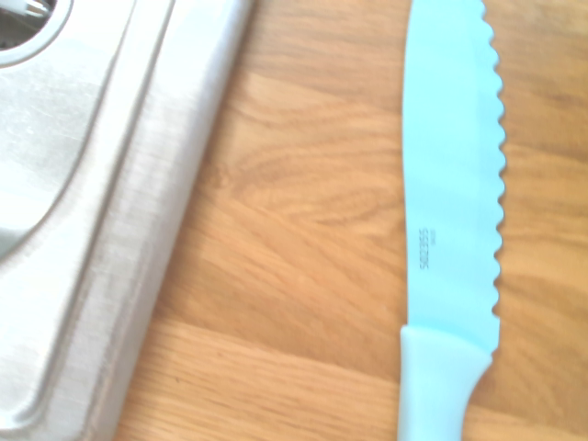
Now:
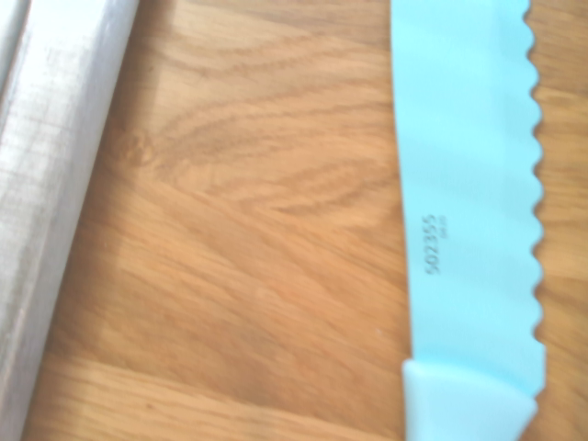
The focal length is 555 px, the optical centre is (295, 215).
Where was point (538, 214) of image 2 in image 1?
[500, 230]
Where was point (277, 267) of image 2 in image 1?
[313, 262]
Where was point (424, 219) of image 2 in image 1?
[420, 231]
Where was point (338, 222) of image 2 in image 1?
[358, 232]
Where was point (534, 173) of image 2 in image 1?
[498, 202]
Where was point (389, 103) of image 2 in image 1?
[399, 150]
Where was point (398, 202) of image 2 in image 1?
[402, 219]
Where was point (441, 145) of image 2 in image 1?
[433, 181]
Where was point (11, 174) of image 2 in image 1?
[136, 192]
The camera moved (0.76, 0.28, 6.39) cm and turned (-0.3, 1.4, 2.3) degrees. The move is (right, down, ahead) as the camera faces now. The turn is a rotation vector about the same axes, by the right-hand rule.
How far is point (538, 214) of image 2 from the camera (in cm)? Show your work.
Match in image 1: (500, 230)
Lens distortion: small
Without the rotation = (500, 230) rotated by (0.3, -1.4, -2.3) degrees = (485, 219)
Shift in x = 485 - 538 = -53 px
Pixels from centre = 485 - 295 = 190 px
Depth = (focal length * move right - pixels from centre * move ahead) / shift = (555 * 0.76 - 190 * 6.39) / (-53) = (421.8 - 1214.1) / (-53) = -792.3 / (-53) = 14.9 cm
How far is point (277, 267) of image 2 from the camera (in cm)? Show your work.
Match in image 1: (313, 262)
Lens distortion: small
Without the rotation = (313, 262) rotated by (0.3, -1.4, -2.3) degrees = (301, 259)
Shift in x = 301 - 277 = 24 px
Pixels from centre = 301 - 295 = 6 px
Depth = (focal length * move right - pixels from centre * move ahead) / shift = (555 * 0.76 - 6 * 6.39) / 24 = (421.8 - 38.34) / 24 = 383.46 / 24 = 16.0 cm
